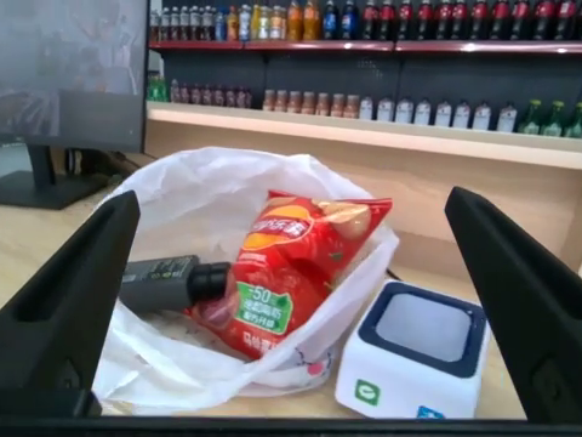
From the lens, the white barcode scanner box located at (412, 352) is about 297 mm away.
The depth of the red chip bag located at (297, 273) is 363 mm.
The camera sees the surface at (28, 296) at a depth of 78 mm.
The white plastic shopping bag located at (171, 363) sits 304 mm from the camera.
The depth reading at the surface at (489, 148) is 487 mm.
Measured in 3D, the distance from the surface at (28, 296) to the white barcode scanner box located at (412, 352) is 274 mm.
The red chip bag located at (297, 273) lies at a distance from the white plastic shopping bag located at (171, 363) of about 131 mm.
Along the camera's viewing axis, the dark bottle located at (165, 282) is 388 mm out.
